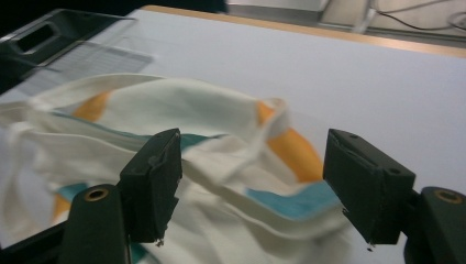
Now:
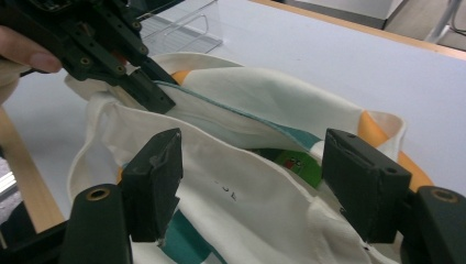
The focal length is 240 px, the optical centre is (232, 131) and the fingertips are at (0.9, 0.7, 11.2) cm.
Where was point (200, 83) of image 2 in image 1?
[122, 100]
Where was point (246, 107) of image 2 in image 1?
[166, 115]
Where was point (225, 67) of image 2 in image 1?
[143, 82]
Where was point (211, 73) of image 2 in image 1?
[130, 89]
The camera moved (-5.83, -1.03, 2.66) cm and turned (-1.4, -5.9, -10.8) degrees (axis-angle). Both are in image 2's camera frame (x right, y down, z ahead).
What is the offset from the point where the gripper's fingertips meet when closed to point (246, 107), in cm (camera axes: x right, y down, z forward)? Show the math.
Same point in image 1: (166, 115)
Lens distortion: small
Corrected for the turn = (166, 115) rotated by (1.4, 5.9, 10.8) degrees = (196, 100)
Disparity in x = 196 - 246 = -50 px
Pixels from centre = 196 - 232 = -36 px
Depth = (focal length · move right - pixels from centre · move ahead) / disparity = (240 · (-5.83) - (-36) · 2.66) / (-50) = (-1399.2 - (-95.76)) / (-50) = -1303.44 / (-50) = 26.1 cm
Right of the camera = (x - centre x) · depth / focal length = (246 - 232) · 26.1 / 240 = 1.5 cm
Down from the camera = (y - centre y) · depth / focal length = (107 - 131) · 26.1 / 240 = -2.6 cm
From the fingertips = (right, down, depth) - fingertips = (1.5, -2.6, 26.1) - (0.9, 0.7, 11.2) = (0.6, -3.3, 14.9) cm
Would the fingertips close on that exact spot? no
